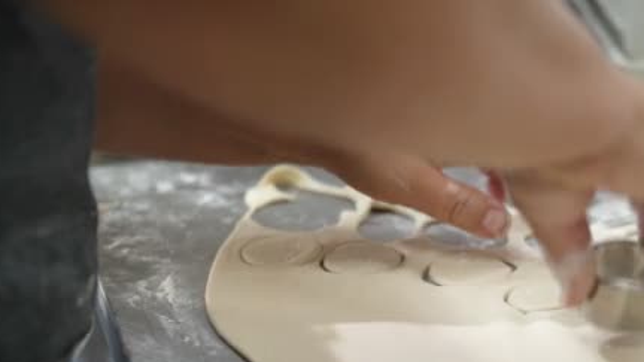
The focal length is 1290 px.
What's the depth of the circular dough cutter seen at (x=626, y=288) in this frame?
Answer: 77.4 centimeters
